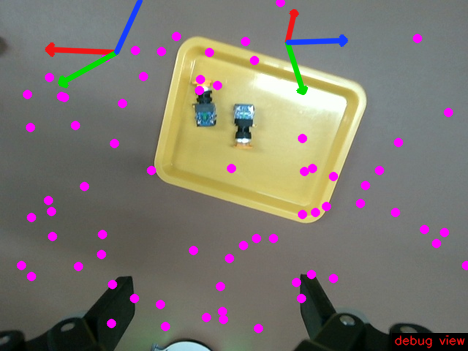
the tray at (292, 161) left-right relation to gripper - right
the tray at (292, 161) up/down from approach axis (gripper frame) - 44 mm up
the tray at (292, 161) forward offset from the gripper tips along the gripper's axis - 378 mm
